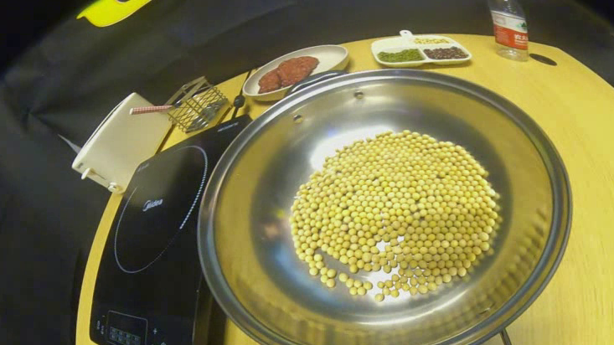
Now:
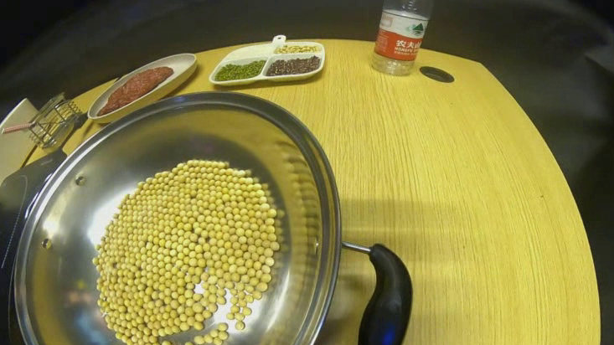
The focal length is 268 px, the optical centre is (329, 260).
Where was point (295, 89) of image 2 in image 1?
[459, 70]
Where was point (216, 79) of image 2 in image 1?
[385, 61]
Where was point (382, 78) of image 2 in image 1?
[510, 62]
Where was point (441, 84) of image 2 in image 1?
[551, 67]
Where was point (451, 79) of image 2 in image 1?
[554, 63]
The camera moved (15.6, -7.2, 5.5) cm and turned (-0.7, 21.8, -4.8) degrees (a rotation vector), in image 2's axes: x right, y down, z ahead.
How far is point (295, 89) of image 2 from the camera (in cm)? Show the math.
In image 1: (459, 70)
Lens distortion: too large to triangulate
Estimated depth ≈ 27.1 cm
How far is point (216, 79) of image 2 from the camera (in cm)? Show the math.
In image 1: (385, 61)
Lens distortion: too large to triangulate
Estimated depth ≈ 26.9 cm
